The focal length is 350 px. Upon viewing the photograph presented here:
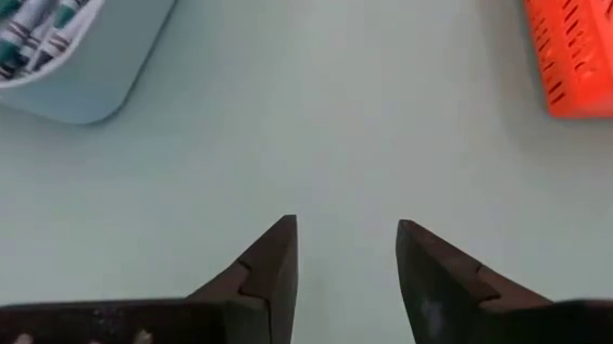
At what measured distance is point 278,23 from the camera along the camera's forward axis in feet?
0.699

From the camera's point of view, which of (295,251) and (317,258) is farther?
(317,258)

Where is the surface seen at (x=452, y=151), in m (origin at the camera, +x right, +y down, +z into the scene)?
(0.080, -0.011, 0.190)

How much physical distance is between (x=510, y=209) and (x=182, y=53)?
202mm

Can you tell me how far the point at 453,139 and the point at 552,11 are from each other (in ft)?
0.291

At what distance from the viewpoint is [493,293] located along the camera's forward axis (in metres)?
0.061

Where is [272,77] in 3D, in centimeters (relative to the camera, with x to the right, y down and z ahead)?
(-1.9, -5.4, 20.2)

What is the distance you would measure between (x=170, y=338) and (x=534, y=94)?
0.229m

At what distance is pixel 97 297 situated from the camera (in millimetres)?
164

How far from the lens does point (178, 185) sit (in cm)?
18.2

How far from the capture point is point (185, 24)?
0.212m

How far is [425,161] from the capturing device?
7.40 inches

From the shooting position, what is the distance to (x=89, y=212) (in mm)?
176

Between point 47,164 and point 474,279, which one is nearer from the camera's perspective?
point 474,279

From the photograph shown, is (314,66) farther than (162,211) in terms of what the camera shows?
Yes

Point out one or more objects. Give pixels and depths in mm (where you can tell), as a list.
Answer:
- orange tray (600, 43): 156 mm
- clear tray (29, 23)

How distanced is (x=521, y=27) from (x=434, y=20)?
55 mm

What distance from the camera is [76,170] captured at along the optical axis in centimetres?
18.2
